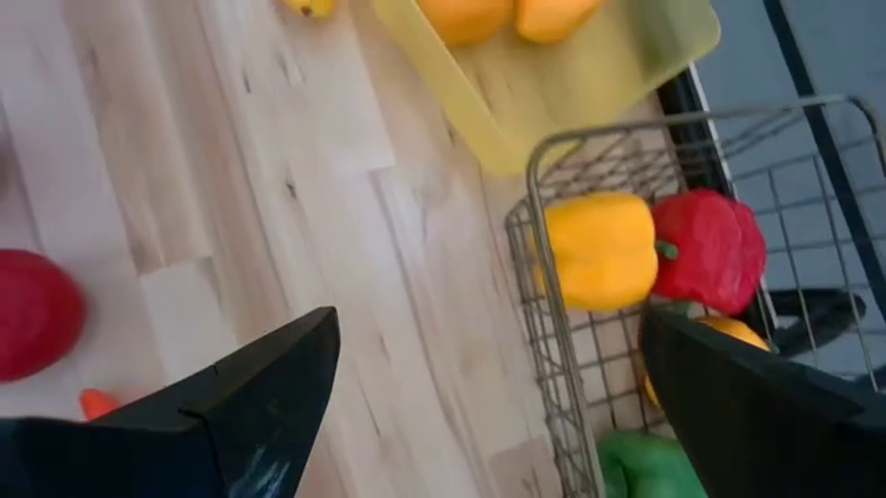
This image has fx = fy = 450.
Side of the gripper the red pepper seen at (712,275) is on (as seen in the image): right
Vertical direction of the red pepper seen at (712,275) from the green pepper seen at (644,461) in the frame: up
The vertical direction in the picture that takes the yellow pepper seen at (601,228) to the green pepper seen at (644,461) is down.
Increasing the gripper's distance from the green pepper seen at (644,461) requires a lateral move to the left.
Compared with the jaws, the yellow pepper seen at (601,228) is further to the right in the image.
